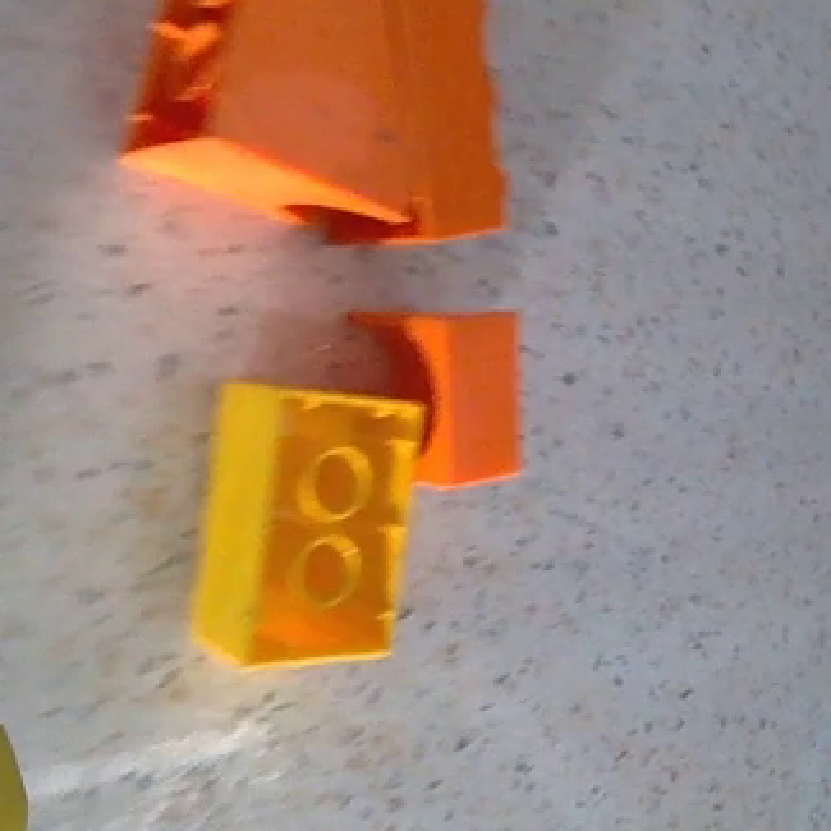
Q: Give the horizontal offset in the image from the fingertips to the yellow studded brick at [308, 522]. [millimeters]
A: I'd say 35 mm to the left.
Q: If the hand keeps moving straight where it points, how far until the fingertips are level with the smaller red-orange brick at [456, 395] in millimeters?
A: The smaller red-orange brick at [456, 395] is 95 mm ahead.
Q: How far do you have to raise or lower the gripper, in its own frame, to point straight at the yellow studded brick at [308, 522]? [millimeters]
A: In the end effector's frame, the vertical correction needed to align with the yellow studded brick at [308, 522] is 23 mm down.
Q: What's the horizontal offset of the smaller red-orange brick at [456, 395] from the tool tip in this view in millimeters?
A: Probably 10 mm to the left.
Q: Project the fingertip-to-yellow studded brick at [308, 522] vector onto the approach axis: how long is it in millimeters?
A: About 78 mm along the axis.
